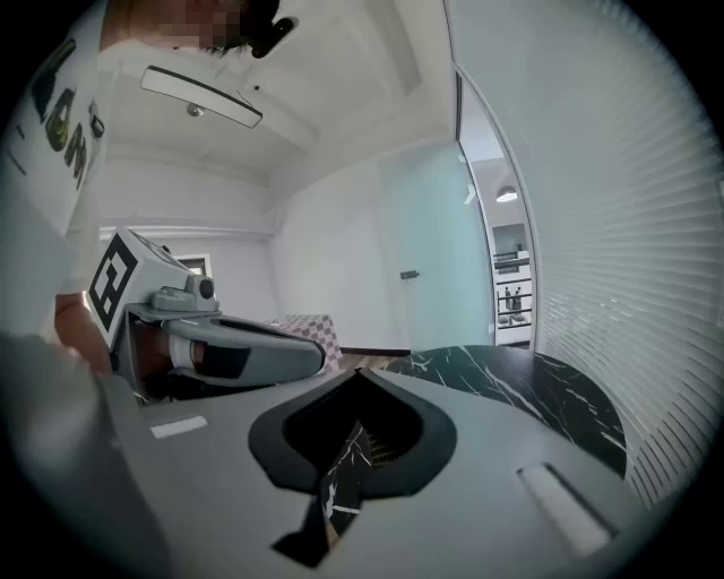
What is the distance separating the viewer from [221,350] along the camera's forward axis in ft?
0.243

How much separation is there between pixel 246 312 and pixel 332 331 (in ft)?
5.407

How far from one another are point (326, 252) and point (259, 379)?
219.9cm

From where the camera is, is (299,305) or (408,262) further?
(299,305)

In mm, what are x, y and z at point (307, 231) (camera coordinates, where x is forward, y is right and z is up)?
(2294, -756, 782)

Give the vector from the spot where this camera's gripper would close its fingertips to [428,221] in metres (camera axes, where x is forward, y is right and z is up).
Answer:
(1.507, 0.692, 0.721)

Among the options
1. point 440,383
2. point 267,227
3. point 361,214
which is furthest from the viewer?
point 267,227

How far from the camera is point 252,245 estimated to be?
2.550 metres

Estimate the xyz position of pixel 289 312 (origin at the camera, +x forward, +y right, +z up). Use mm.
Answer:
(2656, -1170, -425)

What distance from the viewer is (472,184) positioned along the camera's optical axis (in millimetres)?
1384

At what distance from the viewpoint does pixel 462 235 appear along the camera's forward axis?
4.933 ft

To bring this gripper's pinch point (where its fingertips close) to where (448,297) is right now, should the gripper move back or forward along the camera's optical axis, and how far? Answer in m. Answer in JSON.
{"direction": "forward", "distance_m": 1.523}

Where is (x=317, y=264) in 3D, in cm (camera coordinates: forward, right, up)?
(227.2, -59.0, 30.7)

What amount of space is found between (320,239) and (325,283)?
1.945 ft

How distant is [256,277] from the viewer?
2.576 metres

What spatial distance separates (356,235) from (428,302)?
1.102m

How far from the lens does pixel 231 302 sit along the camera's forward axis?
219.0 cm

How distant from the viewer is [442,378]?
0.512 meters

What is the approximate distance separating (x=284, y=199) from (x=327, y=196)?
0.889 m

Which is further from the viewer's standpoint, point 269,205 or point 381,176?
point 269,205

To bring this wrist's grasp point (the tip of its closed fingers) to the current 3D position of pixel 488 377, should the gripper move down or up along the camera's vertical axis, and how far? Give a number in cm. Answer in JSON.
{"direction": "down", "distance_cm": 23.8}

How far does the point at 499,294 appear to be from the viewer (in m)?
1.665

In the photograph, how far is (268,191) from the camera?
8.593 feet

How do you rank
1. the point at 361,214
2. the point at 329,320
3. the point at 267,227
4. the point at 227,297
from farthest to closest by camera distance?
the point at 267,227 > the point at 227,297 > the point at 361,214 > the point at 329,320

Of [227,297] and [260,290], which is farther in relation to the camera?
[260,290]

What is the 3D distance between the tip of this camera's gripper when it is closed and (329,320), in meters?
1.627

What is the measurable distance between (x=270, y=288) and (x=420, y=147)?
299.3 centimetres
